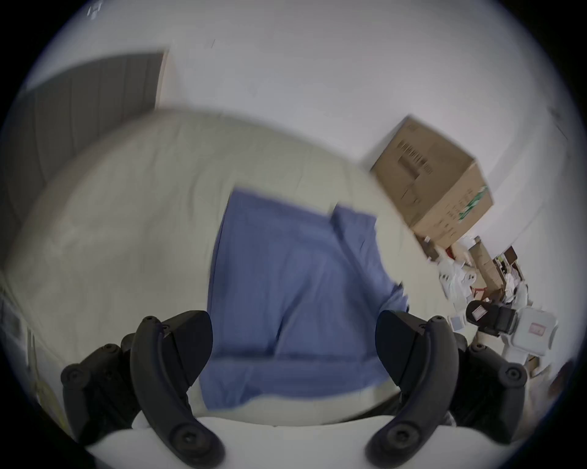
- What distance is pixel (303, 255) from the camera at? Round it. Spell it out.
- fifteen inches
- Work out whether the shirt seen at (295, 295) or pixel (372, 148) is the more distant one.
- pixel (372, 148)
- Give the depth of pixel (292, 271) relative to the camera. Round it. Spell it out.
- thirteen inches
